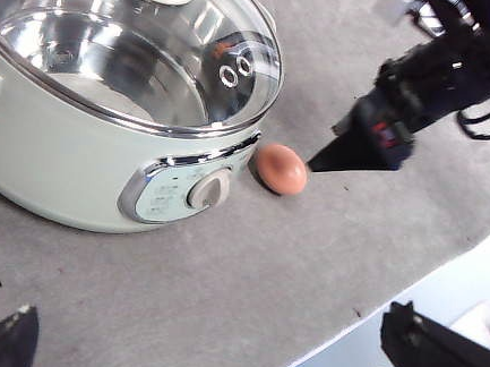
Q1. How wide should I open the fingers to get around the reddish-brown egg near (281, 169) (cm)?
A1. 5.8

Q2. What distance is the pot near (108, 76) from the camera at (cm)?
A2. 48.9

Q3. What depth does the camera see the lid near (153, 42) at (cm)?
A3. 47.4

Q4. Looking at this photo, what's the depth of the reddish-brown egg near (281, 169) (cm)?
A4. 52.4

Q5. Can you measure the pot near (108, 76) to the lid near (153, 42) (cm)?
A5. 5.5

